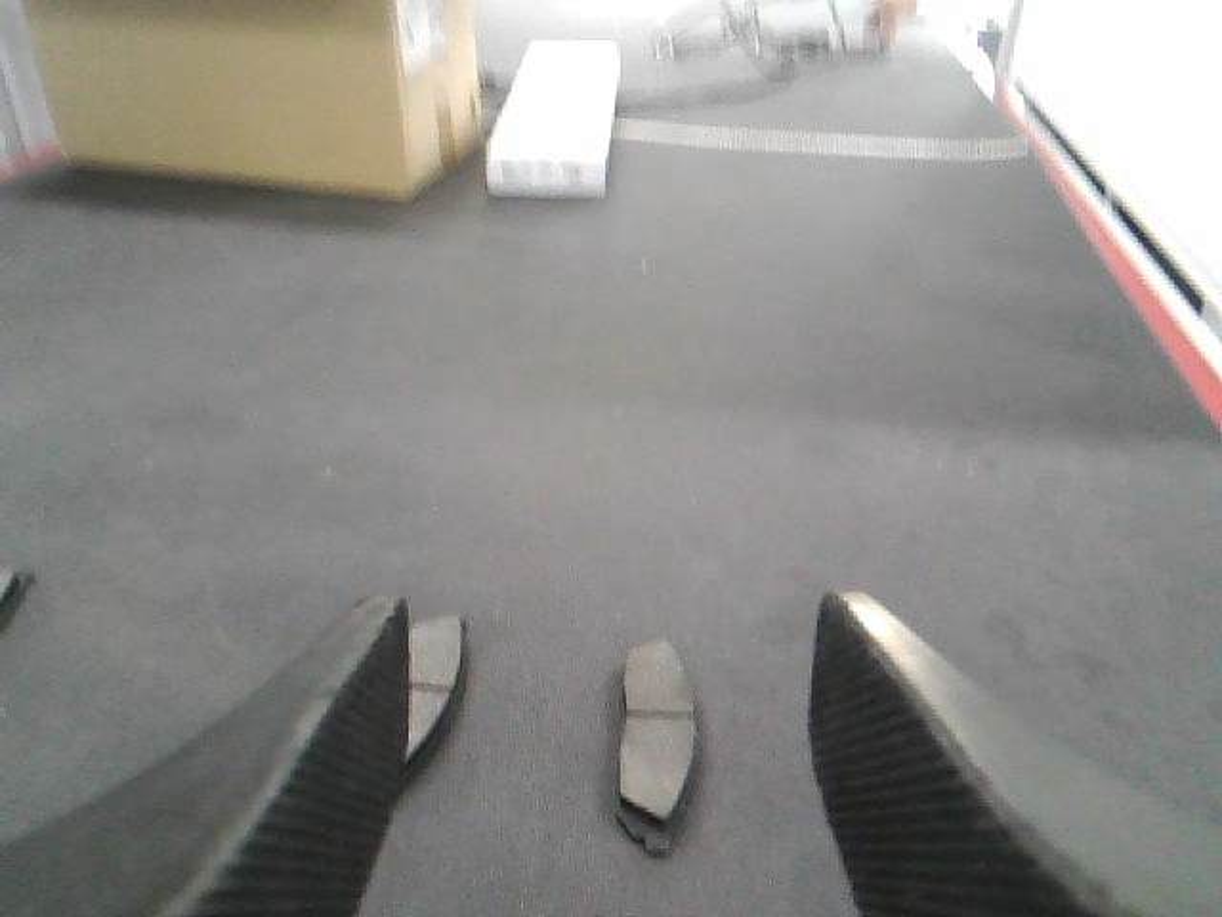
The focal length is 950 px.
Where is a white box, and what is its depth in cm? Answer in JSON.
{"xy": [548, 148], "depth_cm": 110.9}
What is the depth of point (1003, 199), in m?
1.104
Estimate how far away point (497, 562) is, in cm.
54.7
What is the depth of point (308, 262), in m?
0.931
